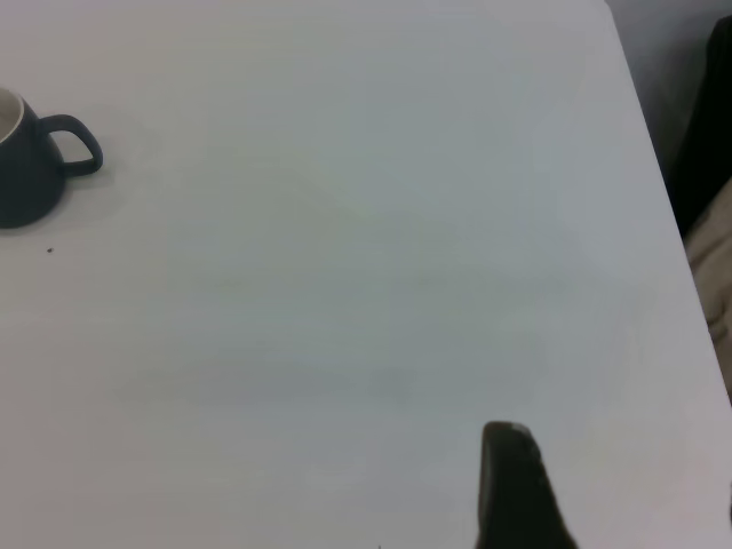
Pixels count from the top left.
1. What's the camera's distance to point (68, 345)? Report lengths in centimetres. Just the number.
52
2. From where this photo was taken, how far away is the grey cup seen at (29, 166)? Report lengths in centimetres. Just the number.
54
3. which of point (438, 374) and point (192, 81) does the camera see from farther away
point (192, 81)
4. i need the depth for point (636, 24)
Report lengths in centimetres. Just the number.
90
